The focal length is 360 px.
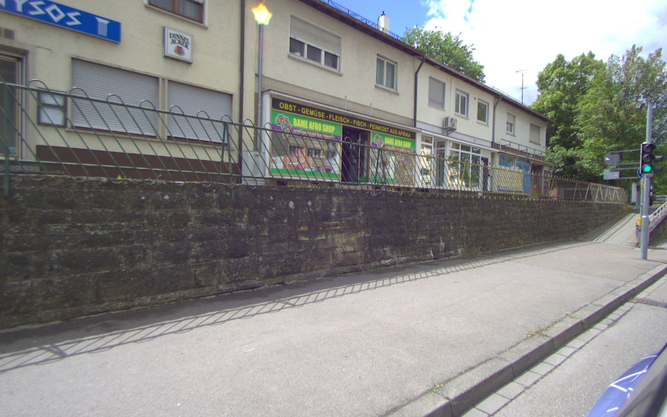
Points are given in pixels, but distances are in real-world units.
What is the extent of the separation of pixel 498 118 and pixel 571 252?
47.6 feet

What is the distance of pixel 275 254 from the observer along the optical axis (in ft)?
17.8

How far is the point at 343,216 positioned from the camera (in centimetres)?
646

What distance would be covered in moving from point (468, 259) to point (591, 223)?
12.7 metres

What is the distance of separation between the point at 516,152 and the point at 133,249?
24654mm

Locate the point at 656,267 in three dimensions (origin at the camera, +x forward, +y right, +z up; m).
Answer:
(8.50, 7.53, -1.34)

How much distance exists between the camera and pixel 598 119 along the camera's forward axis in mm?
23967

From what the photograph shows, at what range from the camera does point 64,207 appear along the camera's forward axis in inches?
148

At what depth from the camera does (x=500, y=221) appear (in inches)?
424

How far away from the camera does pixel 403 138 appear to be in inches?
627

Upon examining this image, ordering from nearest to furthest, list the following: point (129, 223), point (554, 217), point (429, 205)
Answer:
point (129, 223), point (429, 205), point (554, 217)

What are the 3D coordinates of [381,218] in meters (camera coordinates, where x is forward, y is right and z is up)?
(7.12, 0.94, -0.18)

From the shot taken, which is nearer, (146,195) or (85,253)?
(85,253)

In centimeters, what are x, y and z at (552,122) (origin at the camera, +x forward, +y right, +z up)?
(3346, 2021, 768)

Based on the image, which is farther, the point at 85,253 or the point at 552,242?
the point at 552,242

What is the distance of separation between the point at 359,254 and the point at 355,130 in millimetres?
8869

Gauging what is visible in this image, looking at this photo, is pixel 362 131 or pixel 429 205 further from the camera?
pixel 362 131

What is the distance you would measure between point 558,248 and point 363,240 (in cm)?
768

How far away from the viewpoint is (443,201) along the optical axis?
8728mm

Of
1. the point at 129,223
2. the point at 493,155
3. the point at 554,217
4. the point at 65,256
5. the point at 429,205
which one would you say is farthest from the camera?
the point at 493,155

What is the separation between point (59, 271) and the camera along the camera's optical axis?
12.1ft

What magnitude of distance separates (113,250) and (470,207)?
8232 millimetres

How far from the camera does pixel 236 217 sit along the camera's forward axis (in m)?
5.09
